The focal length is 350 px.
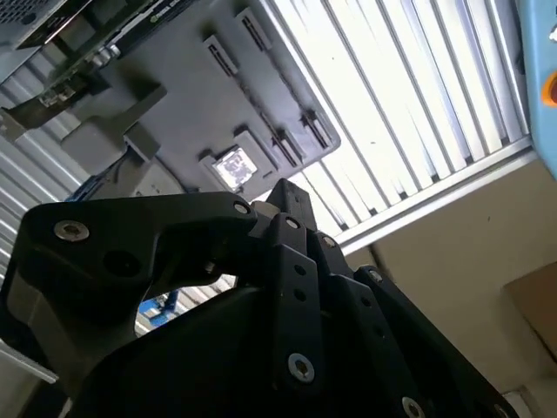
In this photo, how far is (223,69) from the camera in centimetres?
30.4

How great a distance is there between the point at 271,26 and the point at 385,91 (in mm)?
127

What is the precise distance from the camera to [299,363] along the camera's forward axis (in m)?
0.065

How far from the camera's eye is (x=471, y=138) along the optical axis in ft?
1.209

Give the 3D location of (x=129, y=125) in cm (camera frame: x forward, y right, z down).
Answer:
(24.1, -10.5, -5.8)

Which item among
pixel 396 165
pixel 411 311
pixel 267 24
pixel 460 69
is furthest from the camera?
pixel 396 165

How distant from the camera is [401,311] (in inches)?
3.95

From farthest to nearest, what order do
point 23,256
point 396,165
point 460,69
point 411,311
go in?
1. point 396,165
2. point 460,69
3. point 411,311
4. point 23,256

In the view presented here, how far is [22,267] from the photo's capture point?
0.219 feet

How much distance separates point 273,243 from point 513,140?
0.379m

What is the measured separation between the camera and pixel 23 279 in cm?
6.7

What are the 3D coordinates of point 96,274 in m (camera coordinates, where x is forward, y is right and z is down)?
(0.065, -0.034, 0.013)

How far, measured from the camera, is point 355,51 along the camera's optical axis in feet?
1.053

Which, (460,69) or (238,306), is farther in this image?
(460,69)

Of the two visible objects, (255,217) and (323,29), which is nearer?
(255,217)

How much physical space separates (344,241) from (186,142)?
226 millimetres

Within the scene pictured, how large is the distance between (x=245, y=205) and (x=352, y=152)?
283 mm

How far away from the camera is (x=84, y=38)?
0.309 meters

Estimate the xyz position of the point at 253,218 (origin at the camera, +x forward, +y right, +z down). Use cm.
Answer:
(11.0, -0.8, 0.3)

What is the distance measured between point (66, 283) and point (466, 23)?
1.218 feet

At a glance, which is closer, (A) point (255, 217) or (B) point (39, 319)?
(B) point (39, 319)

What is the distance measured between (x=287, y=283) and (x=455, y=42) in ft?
1.098

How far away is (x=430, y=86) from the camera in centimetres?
33.9
